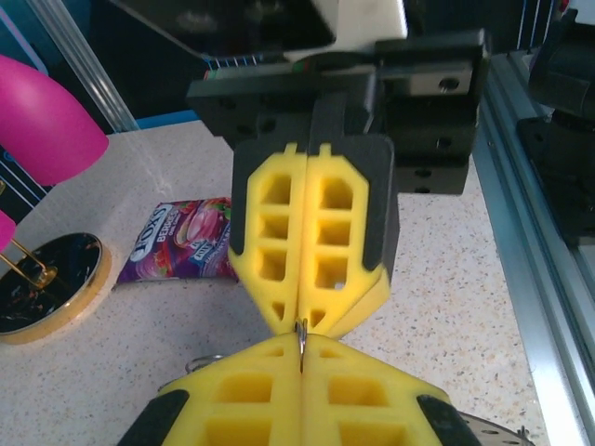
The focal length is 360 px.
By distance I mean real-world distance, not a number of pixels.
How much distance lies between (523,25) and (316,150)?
24.80 inches

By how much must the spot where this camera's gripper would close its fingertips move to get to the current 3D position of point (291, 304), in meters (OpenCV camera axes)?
(-0.003, -0.009, 0.017)

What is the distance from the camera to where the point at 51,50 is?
0.676 metres

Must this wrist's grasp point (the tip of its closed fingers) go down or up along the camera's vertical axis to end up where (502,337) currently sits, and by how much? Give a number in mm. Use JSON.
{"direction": "down", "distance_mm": 55}

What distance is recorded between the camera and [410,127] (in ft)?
0.422

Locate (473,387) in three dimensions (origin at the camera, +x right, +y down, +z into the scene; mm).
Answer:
(127, 119, 258)

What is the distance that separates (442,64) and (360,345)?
24.6cm

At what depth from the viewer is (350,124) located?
0.109 metres

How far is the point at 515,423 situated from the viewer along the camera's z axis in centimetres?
23.7

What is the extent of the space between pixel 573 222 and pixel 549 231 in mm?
20

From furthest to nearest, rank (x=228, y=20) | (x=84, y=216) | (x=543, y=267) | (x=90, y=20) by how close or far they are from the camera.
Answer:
1. (x=90, y=20)
2. (x=84, y=216)
3. (x=543, y=267)
4. (x=228, y=20)

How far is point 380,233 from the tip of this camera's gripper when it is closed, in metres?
0.039

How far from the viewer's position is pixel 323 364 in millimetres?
74

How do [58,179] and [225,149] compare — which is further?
[225,149]

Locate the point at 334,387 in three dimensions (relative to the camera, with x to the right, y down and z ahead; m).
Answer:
(0.007, 0.033, 0.071)

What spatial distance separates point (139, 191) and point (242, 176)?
51.1cm

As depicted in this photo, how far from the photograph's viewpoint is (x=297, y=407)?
0.060 metres

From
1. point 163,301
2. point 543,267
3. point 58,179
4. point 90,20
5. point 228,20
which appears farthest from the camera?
point 90,20

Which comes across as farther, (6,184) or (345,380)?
(6,184)

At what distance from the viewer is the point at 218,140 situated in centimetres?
62.6

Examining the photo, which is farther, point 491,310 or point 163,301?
point 163,301

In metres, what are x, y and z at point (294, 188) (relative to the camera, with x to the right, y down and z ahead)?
(-0.001, -0.011, 0.112)

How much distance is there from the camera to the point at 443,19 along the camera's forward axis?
56.9 centimetres

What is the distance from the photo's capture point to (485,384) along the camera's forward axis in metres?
0.258

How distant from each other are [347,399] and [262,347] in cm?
2.1

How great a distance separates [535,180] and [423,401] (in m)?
0.404

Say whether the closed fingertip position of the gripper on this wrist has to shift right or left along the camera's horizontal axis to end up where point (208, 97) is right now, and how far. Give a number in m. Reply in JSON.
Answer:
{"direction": "left", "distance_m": 0.033}
